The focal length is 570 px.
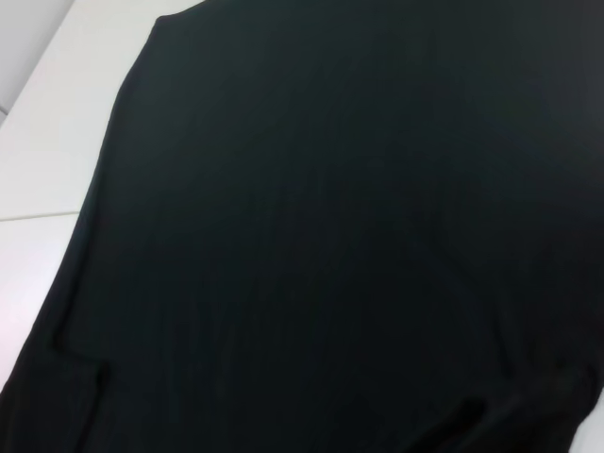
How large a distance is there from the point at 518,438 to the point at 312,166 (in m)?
0.253

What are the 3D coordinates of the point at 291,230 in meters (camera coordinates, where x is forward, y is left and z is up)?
(0.434, 0.013, -0.002)

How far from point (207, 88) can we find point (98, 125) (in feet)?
0.565

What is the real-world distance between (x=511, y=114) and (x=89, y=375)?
377 mm

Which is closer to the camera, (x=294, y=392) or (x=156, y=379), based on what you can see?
(x=294, y=392)

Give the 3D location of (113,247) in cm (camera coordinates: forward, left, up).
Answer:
(54.3, 18.4, -1.9)

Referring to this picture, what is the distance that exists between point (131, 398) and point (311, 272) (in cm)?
16.7

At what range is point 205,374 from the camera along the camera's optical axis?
1.326 ft

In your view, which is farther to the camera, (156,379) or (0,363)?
(0,363)

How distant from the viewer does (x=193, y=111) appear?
0.596m

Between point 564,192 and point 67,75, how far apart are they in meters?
0.726

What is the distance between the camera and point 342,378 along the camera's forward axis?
34.7cm

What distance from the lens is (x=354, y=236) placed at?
398mm

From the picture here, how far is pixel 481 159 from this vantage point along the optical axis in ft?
1.238

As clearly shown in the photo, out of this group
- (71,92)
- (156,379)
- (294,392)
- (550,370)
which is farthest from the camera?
(71,92)

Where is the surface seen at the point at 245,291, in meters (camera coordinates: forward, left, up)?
(0.426, 0.046, -0.047)

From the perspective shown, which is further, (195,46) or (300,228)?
(195,46)

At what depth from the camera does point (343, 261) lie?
0.391m

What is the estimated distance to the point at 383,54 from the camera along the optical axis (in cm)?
48.4

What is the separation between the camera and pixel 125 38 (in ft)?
2.587

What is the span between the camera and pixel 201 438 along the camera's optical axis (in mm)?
378

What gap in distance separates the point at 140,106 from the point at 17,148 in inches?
9.41

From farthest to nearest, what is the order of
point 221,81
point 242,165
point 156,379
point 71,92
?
point 71,92
point 221,81
point 242,165
point 156,379
